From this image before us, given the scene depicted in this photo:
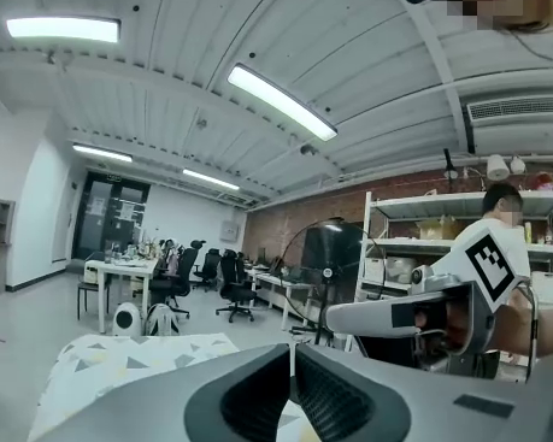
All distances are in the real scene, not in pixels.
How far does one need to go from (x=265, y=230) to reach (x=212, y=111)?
3.342 metres

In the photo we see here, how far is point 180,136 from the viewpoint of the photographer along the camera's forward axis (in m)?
3.023

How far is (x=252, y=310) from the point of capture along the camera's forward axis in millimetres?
3416

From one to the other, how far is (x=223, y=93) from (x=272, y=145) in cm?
117.7

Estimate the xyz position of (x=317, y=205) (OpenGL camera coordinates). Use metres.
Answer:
(0.823, 0.329, -3.657)

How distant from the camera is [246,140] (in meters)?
2.987

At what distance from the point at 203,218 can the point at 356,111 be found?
462.2cm

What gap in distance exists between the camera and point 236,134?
285.7 cm

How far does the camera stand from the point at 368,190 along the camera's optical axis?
2787 mm

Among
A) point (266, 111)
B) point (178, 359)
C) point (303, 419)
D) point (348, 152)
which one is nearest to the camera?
point (303, 419)

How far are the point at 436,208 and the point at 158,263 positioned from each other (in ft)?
13.691

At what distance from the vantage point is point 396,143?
7.456 ft

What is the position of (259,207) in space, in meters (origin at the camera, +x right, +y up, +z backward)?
(-0.478, 0.381, -5.214)

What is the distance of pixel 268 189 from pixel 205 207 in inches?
76.72

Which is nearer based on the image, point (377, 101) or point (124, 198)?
point (377, 101)

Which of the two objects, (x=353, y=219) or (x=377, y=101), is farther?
(x=353, y=219)

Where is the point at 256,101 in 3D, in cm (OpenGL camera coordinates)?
(-26.7, 150.1, -215.3)

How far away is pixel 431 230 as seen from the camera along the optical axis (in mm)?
1383

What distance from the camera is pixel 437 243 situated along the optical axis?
1.265 meters

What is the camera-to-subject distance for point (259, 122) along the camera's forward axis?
2.404 meters

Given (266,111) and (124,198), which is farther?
(124,198)

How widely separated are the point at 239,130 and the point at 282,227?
238.8 cm

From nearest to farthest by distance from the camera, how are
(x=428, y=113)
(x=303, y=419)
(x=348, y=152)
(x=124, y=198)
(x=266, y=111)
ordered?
1. (x=303, y=419)
2. (x=428, y=113)
3. (x=266, y=111)
4. (x=348, y=152)
5. (x=124, y=198)
